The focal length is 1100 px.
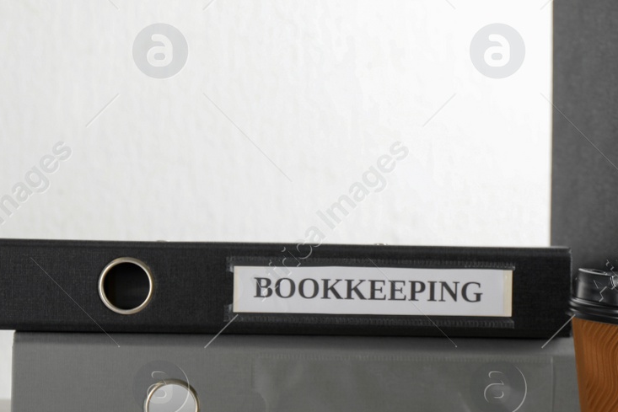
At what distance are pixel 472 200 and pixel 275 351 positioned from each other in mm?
814

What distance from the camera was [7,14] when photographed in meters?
1.36

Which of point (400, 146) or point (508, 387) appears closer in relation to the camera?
point (508, 387)

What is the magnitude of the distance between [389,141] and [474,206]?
0.14m

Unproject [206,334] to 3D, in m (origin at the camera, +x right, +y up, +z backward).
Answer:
(-0.06, -0.08, -0.66)

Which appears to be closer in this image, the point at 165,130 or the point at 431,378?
the point at 431,378

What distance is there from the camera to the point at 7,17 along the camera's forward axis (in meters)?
1.36

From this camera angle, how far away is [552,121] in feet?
2.54

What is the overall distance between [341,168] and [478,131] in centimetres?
19

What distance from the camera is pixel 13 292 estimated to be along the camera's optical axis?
0.65 m

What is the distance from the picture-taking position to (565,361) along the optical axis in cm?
66

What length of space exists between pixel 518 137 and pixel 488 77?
9cm

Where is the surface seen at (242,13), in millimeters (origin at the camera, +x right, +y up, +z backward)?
(-83, 240, -1376)

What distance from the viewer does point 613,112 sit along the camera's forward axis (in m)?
0.70

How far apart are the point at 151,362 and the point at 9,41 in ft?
2.65

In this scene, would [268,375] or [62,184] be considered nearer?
[268,375]

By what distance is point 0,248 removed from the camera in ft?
2.14

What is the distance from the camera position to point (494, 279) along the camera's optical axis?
25.9 inches

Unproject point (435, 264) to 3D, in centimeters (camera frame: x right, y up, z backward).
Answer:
(8, -3, -66)

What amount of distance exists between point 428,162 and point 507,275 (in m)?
0.77

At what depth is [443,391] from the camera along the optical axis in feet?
2.16
